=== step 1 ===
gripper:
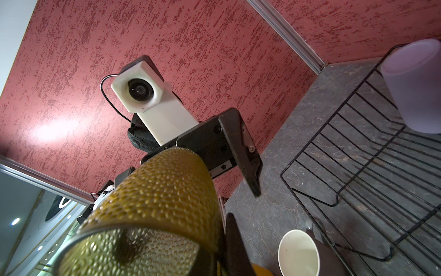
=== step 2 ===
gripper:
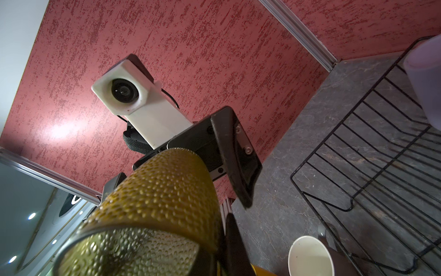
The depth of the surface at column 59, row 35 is 52.8 centimetres.
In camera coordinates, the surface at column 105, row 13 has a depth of 52.5 centimetres.
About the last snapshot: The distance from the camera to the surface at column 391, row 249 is 26.8 centimetres.
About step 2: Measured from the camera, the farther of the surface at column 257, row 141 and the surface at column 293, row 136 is the surface at column 257, row 141.
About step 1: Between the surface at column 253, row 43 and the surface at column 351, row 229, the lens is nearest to the surface at column 351, row 229.
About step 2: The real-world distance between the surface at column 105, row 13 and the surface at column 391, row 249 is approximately 92.9 centimetres.
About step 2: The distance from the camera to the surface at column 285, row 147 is 61.7 centimetres.
